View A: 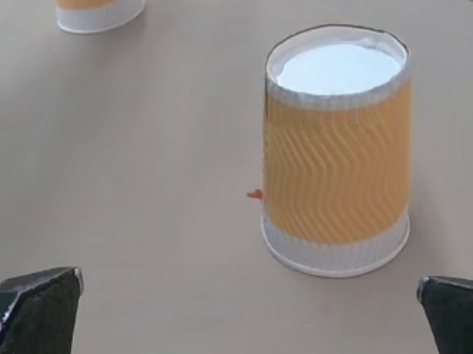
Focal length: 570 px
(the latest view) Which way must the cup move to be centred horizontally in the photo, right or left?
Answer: left
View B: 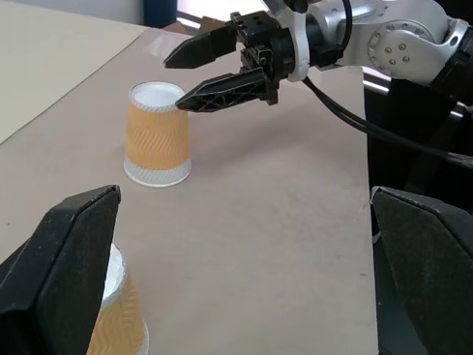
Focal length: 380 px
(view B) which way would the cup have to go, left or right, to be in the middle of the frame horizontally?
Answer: right
